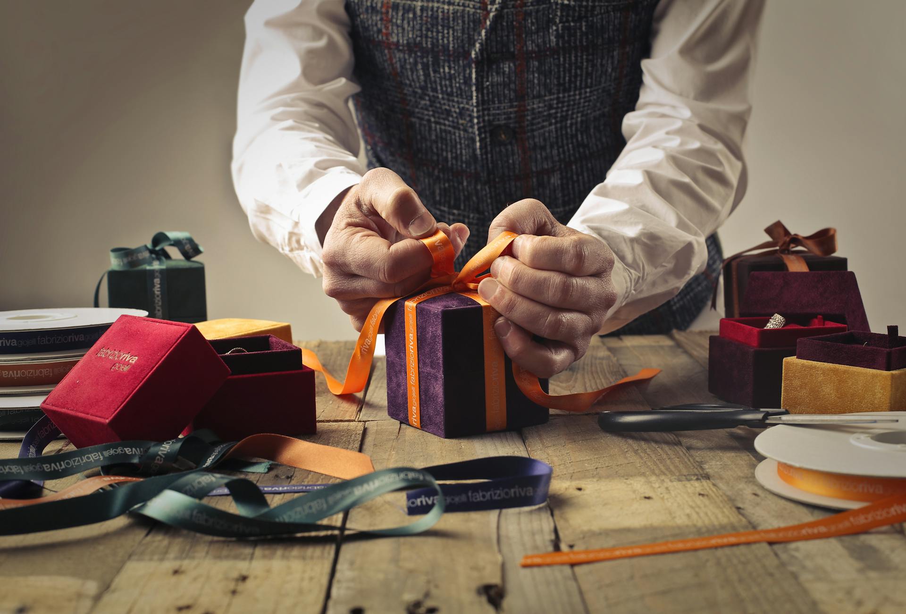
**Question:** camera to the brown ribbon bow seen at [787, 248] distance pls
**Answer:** Roughly 32.1 in.

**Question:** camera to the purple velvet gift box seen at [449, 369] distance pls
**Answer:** Roughly 25.5 in.

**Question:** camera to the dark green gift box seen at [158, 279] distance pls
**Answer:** Roughly 33.8 in.

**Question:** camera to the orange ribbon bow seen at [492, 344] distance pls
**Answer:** Roughly 25.8 in.

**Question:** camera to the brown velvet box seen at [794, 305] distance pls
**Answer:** Roughly 29.2 in.

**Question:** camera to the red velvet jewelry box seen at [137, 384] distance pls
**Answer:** Roughly 23.8 in.

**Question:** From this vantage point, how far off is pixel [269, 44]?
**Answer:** It's 37.0 in away.

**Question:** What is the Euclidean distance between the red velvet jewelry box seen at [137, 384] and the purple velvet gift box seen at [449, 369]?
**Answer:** ~6.8 in

